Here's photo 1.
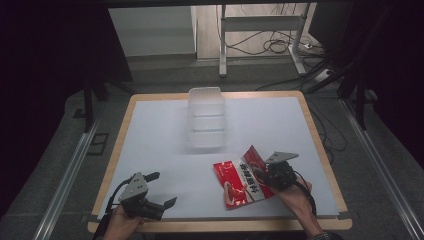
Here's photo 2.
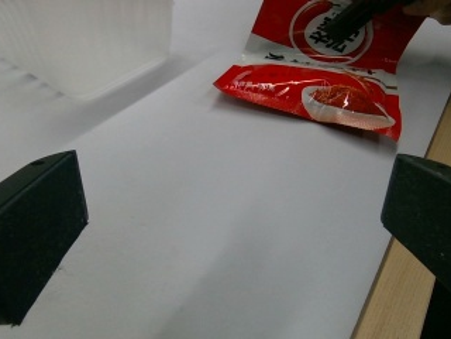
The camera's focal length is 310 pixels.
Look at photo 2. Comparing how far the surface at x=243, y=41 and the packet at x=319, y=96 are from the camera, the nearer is the packet at x=319, y=96.
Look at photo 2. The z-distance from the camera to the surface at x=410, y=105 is 0.30 meters.
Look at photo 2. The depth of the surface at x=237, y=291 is 0.16 meters.
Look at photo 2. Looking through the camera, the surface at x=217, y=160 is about 0.23 meters away.
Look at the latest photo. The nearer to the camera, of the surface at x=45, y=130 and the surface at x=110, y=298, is the surface at x=110, y=298.
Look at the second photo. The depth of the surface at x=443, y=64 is 0.36 meters.
